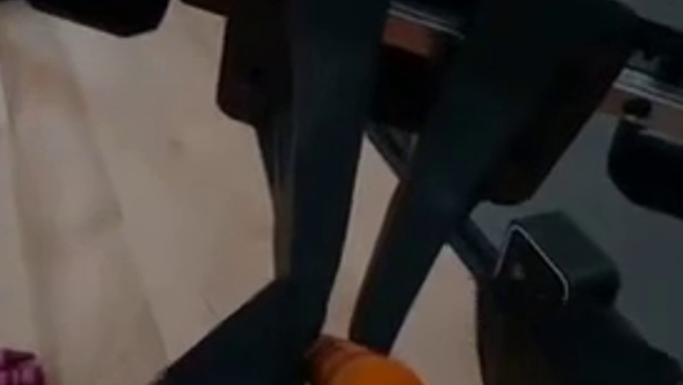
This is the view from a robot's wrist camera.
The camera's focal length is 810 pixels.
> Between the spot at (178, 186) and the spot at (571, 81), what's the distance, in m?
0.319
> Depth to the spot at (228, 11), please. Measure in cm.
16.9
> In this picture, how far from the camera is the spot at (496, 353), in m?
0.098
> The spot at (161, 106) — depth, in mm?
507
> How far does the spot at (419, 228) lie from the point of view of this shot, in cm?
14.1
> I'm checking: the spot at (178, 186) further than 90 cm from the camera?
no
